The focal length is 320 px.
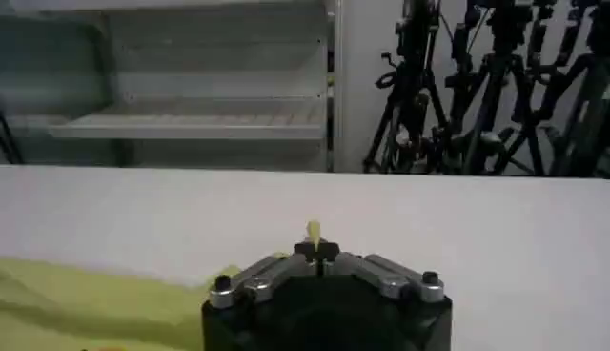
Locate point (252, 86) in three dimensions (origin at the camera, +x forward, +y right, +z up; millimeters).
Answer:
(1242, -223, 375)

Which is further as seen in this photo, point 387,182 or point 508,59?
point 508,59

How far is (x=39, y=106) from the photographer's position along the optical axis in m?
0.997

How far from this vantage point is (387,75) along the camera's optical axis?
1.136 metres

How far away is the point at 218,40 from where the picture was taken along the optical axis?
118.3 cm

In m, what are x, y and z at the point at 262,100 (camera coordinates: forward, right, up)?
(1.219, -0.179, 0.312)

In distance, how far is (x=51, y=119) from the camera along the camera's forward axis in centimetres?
104.1

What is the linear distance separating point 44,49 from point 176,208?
103.3 centimetres

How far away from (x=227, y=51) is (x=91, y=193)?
914 millimetres

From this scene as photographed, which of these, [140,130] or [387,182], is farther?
[140,130]

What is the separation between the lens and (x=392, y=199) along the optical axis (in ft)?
1.297

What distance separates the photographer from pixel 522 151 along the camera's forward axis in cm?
121.6

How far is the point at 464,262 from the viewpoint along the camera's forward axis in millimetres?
287

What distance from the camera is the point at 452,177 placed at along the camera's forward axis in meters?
0.447

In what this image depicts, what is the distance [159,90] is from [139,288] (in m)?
1.212

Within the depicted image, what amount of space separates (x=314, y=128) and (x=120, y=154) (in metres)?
0.948

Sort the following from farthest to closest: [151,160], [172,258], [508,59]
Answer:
[151,160] → [508,59] → [172,258]

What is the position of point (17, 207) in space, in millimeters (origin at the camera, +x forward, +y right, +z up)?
(409, -381, -34)

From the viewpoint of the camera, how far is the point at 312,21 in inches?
44.19

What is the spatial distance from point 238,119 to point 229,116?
2.44 inches

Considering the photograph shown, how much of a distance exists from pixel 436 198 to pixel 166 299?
1.042ft

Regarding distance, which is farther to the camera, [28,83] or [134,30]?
[134,30]

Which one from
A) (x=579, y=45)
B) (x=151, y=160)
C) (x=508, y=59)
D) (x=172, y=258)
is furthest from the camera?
(x=151, y=160)
